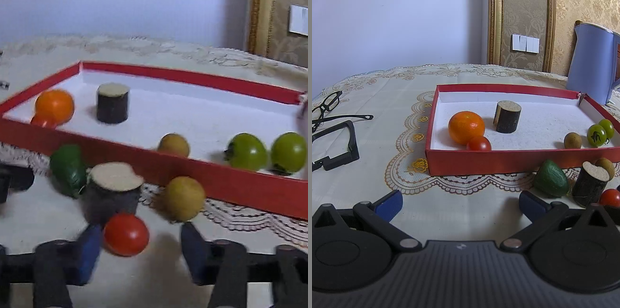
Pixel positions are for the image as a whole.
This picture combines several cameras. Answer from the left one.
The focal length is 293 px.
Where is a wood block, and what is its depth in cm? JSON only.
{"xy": [113, 195], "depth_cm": 17.1}
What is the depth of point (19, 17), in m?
1.030
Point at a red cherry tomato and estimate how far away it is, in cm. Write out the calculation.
Pixel: (125, 234)
Opposite edges: (126, 213), (126, 257)
Span in pixels = 257 - 213 = 44 px
True span ≈ 2.5 cm
Depth = focal length · true span / span in pixels = 293 · 2.5 / 44 = 16.6 cm
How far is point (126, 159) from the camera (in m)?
0.214
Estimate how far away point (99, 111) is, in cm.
29.8
